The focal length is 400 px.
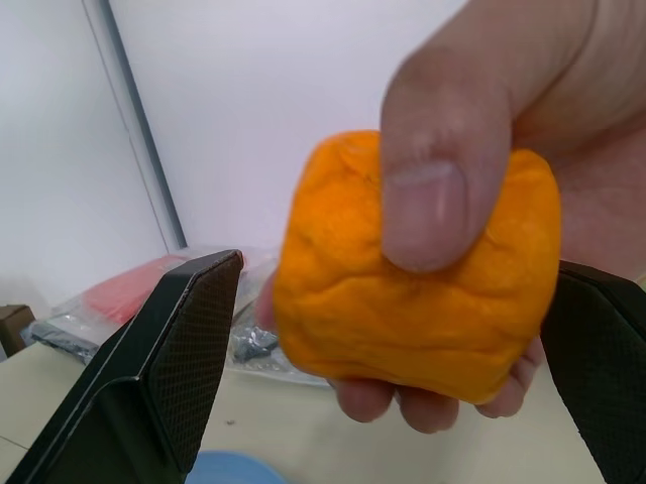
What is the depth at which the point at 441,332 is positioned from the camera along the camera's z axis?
76mm

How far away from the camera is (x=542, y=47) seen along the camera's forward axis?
0.07 meters

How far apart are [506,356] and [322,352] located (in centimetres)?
3.7

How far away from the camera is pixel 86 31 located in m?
0.76

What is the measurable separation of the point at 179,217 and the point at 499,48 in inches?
34.55

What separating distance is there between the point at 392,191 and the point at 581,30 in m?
0.05

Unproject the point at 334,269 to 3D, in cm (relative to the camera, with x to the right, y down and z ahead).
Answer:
(0.3, 0.5, 7.3)

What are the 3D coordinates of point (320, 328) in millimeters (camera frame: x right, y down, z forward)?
(1, 17, 78)

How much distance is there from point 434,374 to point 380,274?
26 millimetres

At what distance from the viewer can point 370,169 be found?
0.07 meters

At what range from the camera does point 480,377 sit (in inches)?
3.16

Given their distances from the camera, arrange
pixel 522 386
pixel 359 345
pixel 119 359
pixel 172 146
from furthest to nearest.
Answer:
pixel 172 146 > pixel 522 386 > pixel 359 345 > pixel 119 359

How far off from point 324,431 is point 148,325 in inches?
13.03

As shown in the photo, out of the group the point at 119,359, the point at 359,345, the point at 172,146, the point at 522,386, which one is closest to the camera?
the point at 119,359

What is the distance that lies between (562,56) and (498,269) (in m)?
0.04

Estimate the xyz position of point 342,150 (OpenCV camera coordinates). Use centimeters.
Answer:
(0.5, -1.8, 7.8)

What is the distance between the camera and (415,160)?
66 millimetres

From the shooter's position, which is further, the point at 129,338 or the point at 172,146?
the point at 172,146

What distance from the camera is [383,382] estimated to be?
3.93 inches

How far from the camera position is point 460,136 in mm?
62

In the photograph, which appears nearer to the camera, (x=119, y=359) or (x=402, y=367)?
(x=119, y=359)

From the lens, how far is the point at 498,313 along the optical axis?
0.243ft

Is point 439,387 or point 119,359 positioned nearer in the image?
point 119,359
